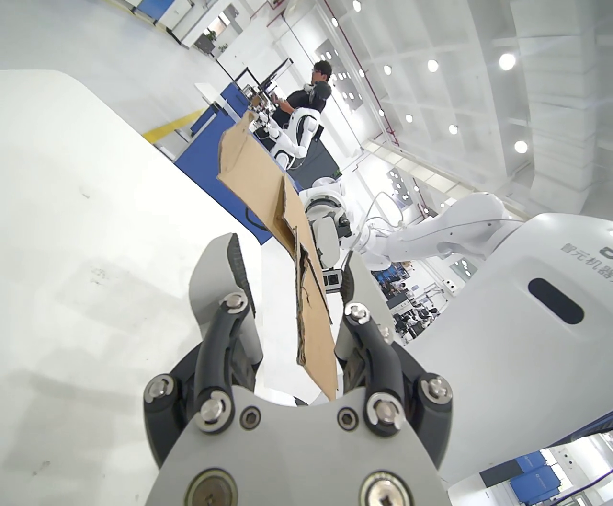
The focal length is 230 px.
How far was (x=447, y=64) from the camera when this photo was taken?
12.511ft

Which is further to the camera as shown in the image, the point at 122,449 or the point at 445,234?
the point at 445,234

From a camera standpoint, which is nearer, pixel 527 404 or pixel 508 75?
pixel 527 404

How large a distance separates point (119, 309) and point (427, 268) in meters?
6.469

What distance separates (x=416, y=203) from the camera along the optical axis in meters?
6.017

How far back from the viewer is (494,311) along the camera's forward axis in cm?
30.8

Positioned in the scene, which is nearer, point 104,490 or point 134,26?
point 104,490

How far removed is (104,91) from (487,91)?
519.9 centimetres

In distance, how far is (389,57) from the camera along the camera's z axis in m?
4.856

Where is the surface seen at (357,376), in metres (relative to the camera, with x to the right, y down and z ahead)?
(0.021, 0.042, 0.080)

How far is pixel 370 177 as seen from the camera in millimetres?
6096

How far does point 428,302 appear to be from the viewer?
212.28 inches

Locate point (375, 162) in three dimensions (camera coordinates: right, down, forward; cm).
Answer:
(206.2, -259.0, 609.4)

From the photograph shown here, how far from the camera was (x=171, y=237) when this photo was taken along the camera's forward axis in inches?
16.03

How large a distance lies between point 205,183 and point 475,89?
5029 millimetres

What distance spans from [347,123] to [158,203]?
22.184 feet

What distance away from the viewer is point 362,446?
0.172ft
